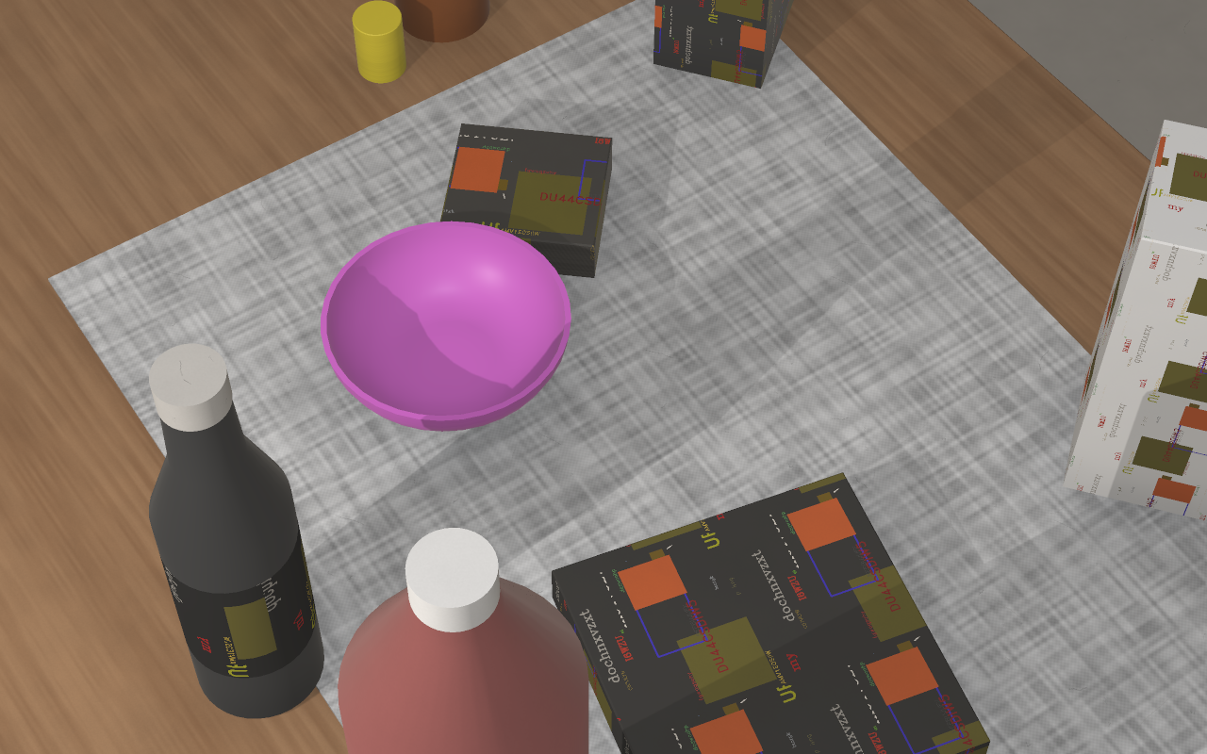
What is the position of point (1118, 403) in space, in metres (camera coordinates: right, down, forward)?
(0.241, 0.013, 1.038)

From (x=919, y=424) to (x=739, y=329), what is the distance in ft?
0.35

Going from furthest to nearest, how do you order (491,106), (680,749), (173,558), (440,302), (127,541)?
(491,106) → (440,302) → (127,541) → (680,749) → (173,558)

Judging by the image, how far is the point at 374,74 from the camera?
125.9cm

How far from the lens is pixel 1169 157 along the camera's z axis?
3.188ft

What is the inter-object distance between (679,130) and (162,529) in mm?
443

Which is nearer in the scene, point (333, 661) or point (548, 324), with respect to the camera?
point (333, 661)

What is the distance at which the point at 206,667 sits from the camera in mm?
998

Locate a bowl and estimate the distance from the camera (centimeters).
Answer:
(446, 325), 115.6 centimeters

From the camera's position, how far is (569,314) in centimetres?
111.7

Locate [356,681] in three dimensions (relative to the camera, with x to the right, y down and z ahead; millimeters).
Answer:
(-85, 105, 762)

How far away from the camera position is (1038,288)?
3.870 ft

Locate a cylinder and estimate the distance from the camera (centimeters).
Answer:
(379, 41), 123.7 centimeters

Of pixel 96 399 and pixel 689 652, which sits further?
pixel 96 399

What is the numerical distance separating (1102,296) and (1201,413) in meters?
0.16

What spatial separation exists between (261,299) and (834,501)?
1.068ft

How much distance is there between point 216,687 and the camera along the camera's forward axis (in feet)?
3.32

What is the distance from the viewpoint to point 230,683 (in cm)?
100.1

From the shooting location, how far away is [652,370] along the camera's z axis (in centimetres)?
114.4
